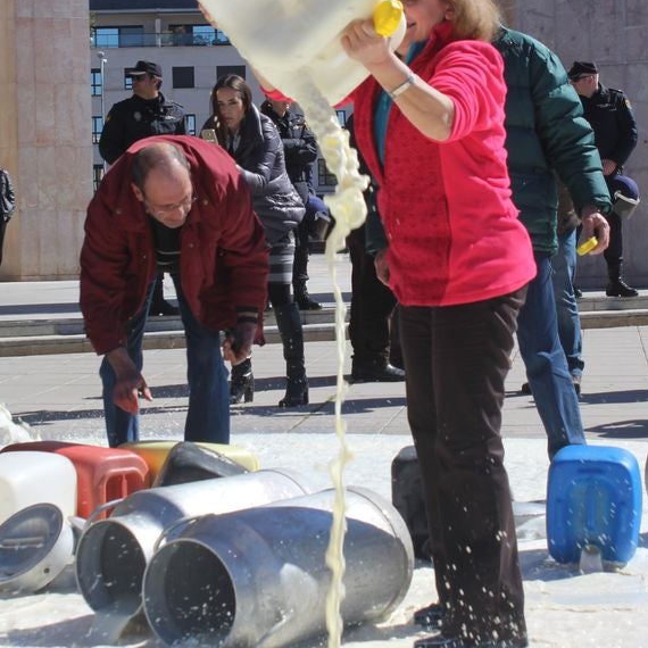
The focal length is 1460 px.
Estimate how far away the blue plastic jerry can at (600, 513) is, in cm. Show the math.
Endpoints: (609, 445), (610, 567)
Real size ~ 37.2 cm
Size in the image = sqrt((610 - 609)**2 + (567 - 445)**2) = 122 px
Depth = focal length * real size / size in the image = 1460 * 37.2 / 122 = 445.2 cm
